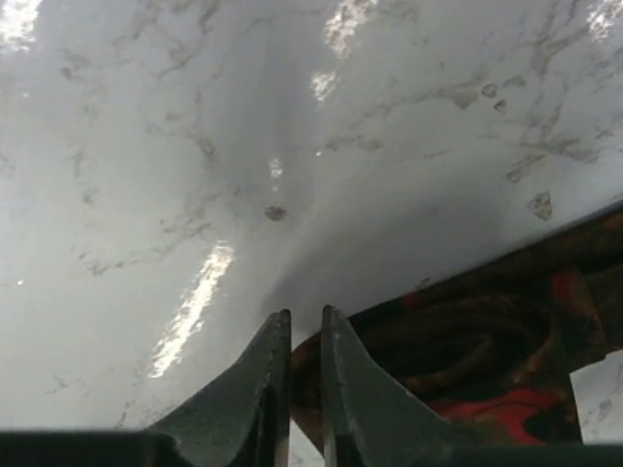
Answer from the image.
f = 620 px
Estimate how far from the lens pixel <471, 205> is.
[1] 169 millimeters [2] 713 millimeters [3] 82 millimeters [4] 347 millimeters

[1]

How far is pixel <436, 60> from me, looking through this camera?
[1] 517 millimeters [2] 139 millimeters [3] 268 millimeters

[2]

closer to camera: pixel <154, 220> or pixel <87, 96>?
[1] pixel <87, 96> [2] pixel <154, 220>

[1]

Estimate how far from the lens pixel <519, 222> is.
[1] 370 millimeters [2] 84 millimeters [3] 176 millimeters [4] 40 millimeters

[3]

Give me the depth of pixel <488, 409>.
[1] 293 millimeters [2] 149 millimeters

[2]

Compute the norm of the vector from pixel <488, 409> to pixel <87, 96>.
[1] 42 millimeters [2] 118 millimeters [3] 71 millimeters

[2]

